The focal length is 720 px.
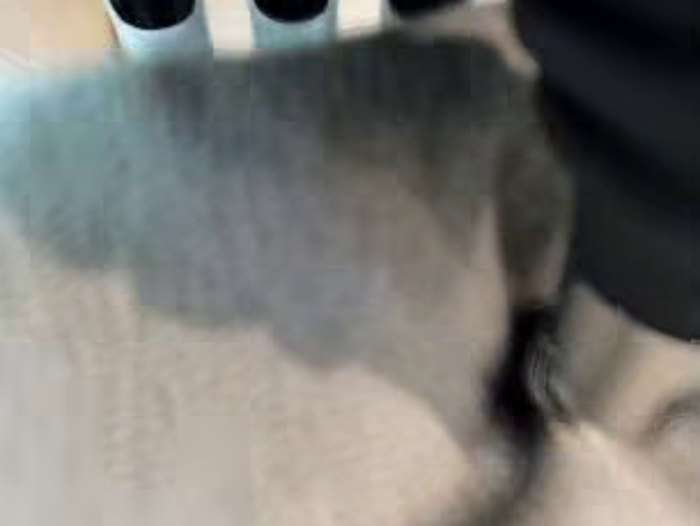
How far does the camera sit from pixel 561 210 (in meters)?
0.098

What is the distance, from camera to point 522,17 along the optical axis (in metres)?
0.067

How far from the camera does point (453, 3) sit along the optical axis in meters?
0.111

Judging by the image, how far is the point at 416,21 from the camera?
11.2 cm

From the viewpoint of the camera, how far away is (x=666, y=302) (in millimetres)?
78

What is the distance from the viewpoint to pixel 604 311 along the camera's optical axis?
86mm

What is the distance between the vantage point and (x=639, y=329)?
0.086 meters

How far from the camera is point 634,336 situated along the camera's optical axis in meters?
0.087

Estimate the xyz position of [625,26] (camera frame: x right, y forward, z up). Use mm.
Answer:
(23, 58, 20)

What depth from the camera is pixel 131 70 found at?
11.0 centimetres
